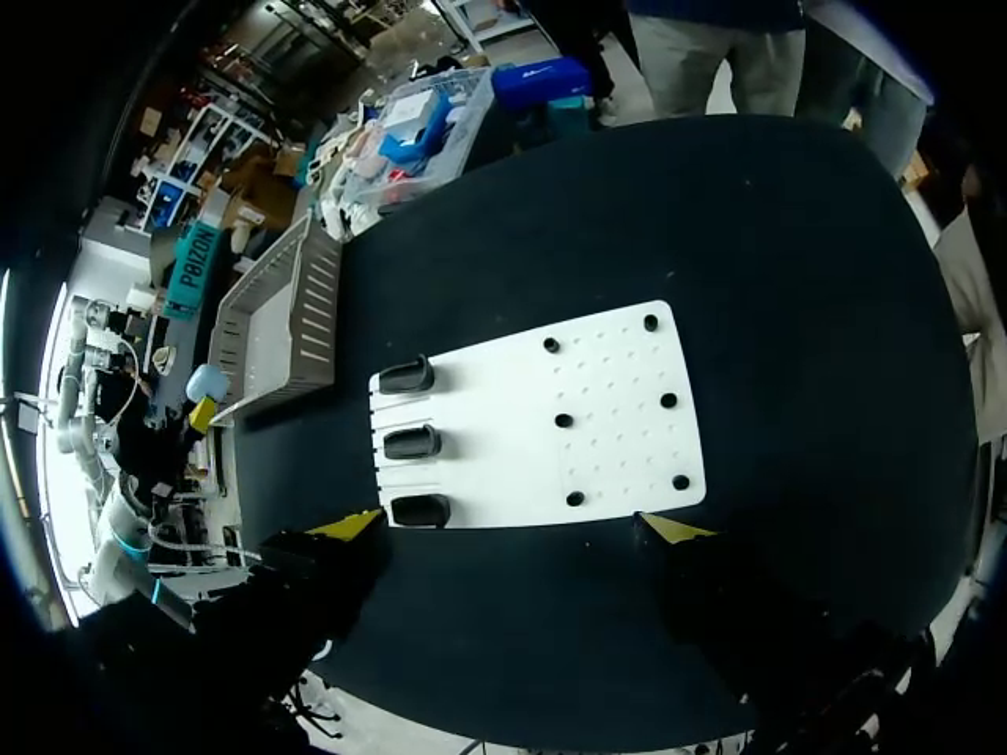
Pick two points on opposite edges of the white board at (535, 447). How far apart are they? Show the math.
Actual size ≈ 16.0 cm
Edge pixels: (516, 333), (549, 524)
Size in the image = sqrt((549 - 516)^2 + (524 - 333)^2) = 194 px
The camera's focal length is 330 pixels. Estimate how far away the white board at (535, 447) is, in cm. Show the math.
Depth = focal length * actual size / size in the image = 330 * 16.0 / 194 = 27.2 cm
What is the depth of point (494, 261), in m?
0.31
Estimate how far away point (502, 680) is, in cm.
24.9
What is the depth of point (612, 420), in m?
0.24
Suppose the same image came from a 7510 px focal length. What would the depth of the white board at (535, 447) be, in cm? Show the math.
Depth = focal length * actual size / size in the image = 7510 * 16.0 / 194 = 619.4 cm
